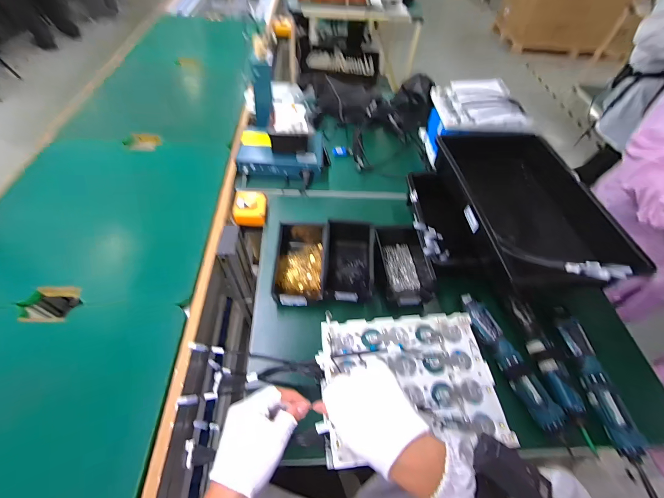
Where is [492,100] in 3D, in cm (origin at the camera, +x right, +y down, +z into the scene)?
(47.0, -43.7, 88.8)

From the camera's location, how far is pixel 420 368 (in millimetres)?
436

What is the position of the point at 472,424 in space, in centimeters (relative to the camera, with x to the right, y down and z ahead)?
(18.3, 22.9, 39.5)

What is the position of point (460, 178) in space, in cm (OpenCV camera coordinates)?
(28.6, -15.7, 67.3)

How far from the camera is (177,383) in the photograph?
0.50 m

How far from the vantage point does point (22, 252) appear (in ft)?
2.32

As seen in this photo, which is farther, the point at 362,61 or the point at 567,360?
the point at 362,61

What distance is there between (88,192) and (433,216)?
91.8cm

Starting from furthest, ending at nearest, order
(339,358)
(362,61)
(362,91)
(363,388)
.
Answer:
(362,61)
(362,91)
(339,358)
(363,388)

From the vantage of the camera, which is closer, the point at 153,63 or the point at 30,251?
the point at 30,251

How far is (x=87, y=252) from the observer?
828mm

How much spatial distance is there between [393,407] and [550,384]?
40.3cm

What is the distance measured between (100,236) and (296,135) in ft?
2.04

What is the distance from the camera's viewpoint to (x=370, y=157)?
107.2 centimetres

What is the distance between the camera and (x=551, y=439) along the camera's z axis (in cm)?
50.8

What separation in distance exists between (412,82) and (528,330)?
870 millimetres

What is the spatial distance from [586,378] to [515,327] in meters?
0.14

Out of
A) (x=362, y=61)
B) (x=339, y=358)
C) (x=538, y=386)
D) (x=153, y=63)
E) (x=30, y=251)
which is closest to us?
(x=339, y=358)

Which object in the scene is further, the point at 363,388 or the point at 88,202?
the point at 88,202

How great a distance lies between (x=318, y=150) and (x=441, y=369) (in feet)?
2.10

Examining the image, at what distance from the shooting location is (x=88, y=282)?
81.8cm

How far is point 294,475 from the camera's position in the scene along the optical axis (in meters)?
0.69

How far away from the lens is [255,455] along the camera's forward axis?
352 millimetres
